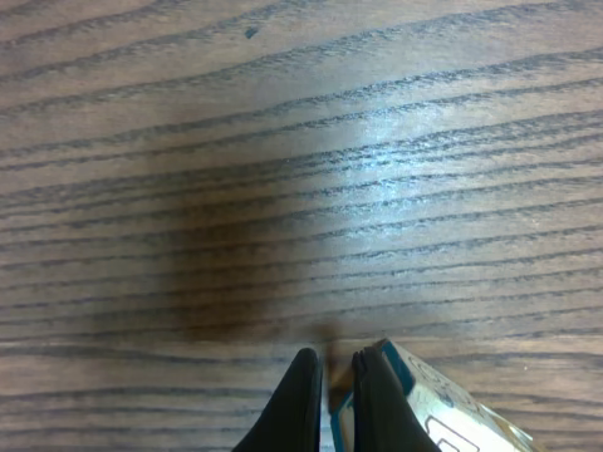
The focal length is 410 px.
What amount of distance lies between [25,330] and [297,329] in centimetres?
7.5

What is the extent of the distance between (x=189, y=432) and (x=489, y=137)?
0.404 ft

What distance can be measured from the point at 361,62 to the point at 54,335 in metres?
0.12

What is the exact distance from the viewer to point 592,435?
0.12 meters

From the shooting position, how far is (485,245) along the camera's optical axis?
0.388 feet

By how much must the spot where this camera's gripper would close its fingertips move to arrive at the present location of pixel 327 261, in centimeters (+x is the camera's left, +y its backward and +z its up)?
(-0.1, -2.3, 2.4)

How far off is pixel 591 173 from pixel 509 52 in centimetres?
4.5

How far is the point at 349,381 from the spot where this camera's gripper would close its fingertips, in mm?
29

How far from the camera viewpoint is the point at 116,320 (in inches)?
4.64

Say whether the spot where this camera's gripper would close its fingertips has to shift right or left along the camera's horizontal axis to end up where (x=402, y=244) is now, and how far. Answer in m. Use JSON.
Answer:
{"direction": "right", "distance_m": 0.023}

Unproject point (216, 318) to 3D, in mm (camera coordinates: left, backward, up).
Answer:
(24, -118, -26)

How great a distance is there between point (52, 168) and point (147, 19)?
0.05m

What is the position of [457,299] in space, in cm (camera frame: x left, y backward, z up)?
(-4.7, -11.9, -2.2)

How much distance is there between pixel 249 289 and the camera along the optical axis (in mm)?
118

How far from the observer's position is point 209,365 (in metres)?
0.12

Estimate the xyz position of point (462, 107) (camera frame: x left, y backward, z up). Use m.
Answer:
(-0.047, -0.116, 0.035)

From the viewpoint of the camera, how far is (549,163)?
0.12 metres

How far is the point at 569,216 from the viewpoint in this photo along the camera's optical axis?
11.8 cm

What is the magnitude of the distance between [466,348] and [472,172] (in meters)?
0.05

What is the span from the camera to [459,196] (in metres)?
0.12

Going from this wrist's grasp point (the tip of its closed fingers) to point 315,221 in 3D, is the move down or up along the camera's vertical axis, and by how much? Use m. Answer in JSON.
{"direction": "up", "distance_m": 0.035}

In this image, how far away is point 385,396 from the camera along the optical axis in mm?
70
